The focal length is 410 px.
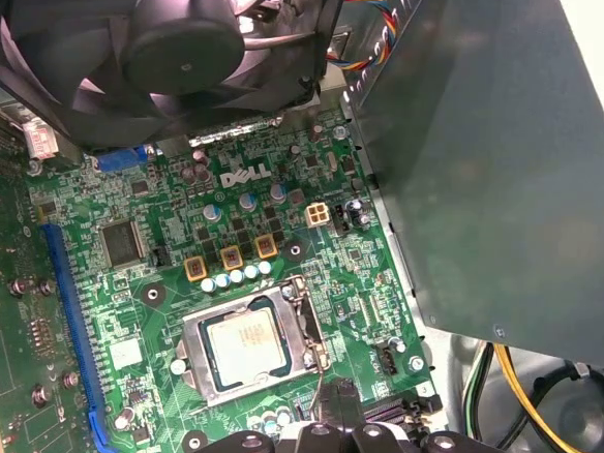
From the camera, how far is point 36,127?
0.19 meters

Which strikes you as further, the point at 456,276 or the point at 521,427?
the point at 521,427

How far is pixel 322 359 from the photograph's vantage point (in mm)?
208

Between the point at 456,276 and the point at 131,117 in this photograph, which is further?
the point at 456,276

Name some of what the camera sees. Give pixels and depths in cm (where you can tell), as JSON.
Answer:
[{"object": "thin metal lever", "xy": [318, 385]}, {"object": "grey metal box", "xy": [499, 161], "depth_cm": 12.8}, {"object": "black fan", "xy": [158, 49], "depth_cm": 11.3}]

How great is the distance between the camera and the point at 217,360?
200 mm

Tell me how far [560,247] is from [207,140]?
17.2 centimetres

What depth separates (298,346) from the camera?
20.7 cm

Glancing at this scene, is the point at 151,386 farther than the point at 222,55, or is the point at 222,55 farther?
the point at 151,386

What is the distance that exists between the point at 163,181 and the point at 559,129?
17.9 centimetres

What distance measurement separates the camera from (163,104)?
160mm

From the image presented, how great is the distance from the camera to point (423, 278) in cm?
21.5

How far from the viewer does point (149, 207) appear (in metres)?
0.21

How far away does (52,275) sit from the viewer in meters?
0.19

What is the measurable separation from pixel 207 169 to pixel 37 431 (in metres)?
0.13

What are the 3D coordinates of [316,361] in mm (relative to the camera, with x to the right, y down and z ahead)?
(8, 69, 208)

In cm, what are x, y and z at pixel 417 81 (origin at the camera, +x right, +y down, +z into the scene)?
(4.6, -5.8, 16.2)

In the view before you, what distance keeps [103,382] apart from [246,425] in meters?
0.07
